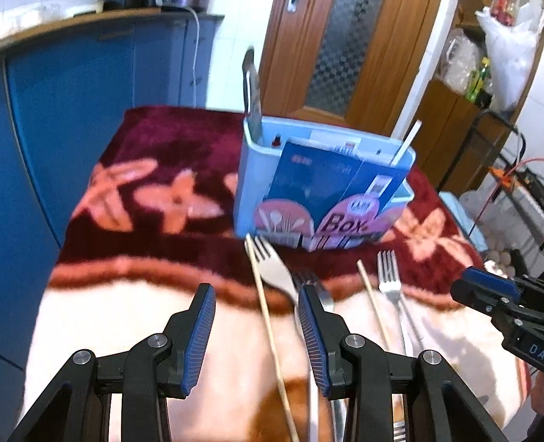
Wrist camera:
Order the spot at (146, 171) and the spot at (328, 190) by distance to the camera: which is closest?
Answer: spot at (328, 190)
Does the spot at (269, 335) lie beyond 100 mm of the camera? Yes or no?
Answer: yes
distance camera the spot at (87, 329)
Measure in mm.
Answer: 158
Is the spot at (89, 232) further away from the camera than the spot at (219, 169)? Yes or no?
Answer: no
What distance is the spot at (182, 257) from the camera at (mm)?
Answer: 228
